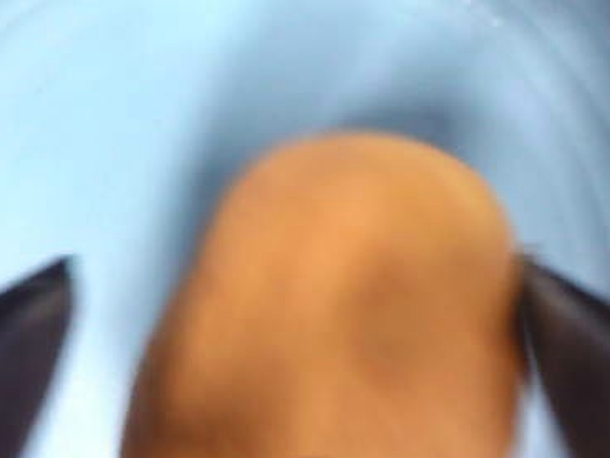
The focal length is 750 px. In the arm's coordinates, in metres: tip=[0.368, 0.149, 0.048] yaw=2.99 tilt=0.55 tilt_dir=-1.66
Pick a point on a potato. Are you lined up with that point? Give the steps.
Potato: pixel (334, 316)
Spot straight below the gripper: (297, 274)
Offset right in the picture ≈ 0.006 m
Offset up in the picture ≈ -0.005 m
Picture right, in the arm's axes = (cos(yaw), sin(yaw)) = (cos(2.99), sin(2.99)) = (-0.989, 0.151)
Picture up, in the arm's axes = (-sin(yaw), cos(yaw)) = (-0.151, -0.989)
Move = offset right × picture right + offset up × picture up = 0.006 × (-0.989, 0.151) + (-0.005) × (-0.151, -0.989) = (-0.005, 0.006) m
New position = tip + move = (0.368, 0.149) + (-0.005, 0.006) = (0.363, 0.155) m
Distance to move = √((-0.005)² + 0.006²) = 0.008 m
Lined up (within 0.02 m)? 0.008 < 0.02, so yes
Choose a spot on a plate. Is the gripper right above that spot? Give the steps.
Plate: pixel (168, 67)
Spot straight below the gripper: (297, 274)
Offset right in the picture ≈ -0.030 m
Offset up in the picture ≈ 0.045 m
Picture right, in the arm's axes = (cos(yaw), sin(yaw)) = (cos(2.99), sin(2.99)) = (-0.989, 0.151)
Picture up, in the arm's axes = (-sin(yaw), cos(yaw)) = (-0.151, -0.989)
Move = offset right × picture right + offset up × picture up = -0.030 × (-0.989, 0.151) + 0.045 × (-0.151, -0.989) = (0.023, -0.049) m
New position = tip + move = (0.368, 0.149) + (0.023, -0.049) = (0.391, 0.100) m
Distance to move = √(0.023² + (-0.049)²) = 0.054 m
Lined up (within 0.02 m)? 0.054 ≥ 0.02, so no
